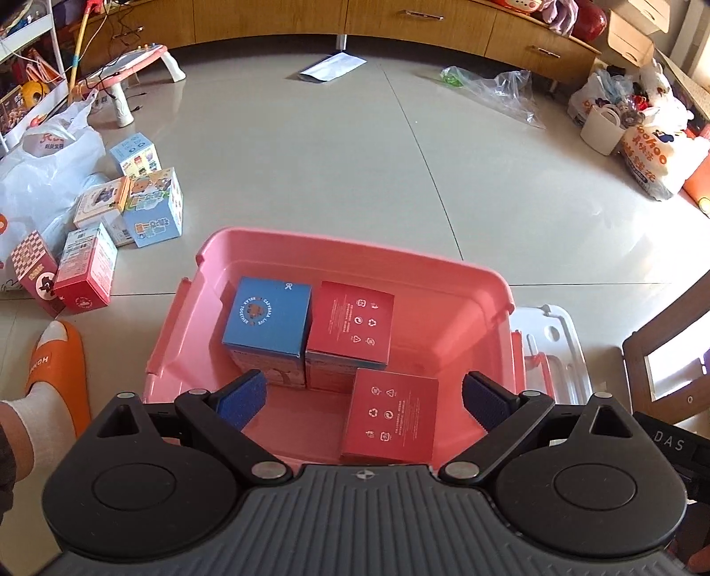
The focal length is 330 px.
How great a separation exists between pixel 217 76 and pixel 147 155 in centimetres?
59.2

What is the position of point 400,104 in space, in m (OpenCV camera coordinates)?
(0.103, -0.519, 0.790)

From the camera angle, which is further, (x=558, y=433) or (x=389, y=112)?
(x=389, y=112)

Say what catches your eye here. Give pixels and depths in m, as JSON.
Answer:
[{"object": "blue box", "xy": [266, 317], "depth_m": 0.279}, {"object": "pink bin", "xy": [444, 270], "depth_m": 0.289}]

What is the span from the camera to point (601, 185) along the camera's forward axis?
75.8 cm

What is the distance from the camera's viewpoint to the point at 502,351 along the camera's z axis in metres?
0.252

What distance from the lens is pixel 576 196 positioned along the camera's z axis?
26.81 inches

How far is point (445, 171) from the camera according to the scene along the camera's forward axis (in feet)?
2.080

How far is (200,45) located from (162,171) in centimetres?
113.0

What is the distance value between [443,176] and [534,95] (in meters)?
0.930

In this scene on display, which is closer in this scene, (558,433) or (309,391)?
(558,433)

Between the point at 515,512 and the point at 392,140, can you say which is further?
the point at 392,140

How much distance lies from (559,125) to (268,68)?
1.062 m

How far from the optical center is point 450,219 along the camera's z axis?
1.815ft

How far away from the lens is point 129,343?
1.164 feet

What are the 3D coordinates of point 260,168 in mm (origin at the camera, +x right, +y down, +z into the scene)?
(-193, -238, 571)

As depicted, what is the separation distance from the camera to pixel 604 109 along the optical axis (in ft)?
2.582

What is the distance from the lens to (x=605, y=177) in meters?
0.795
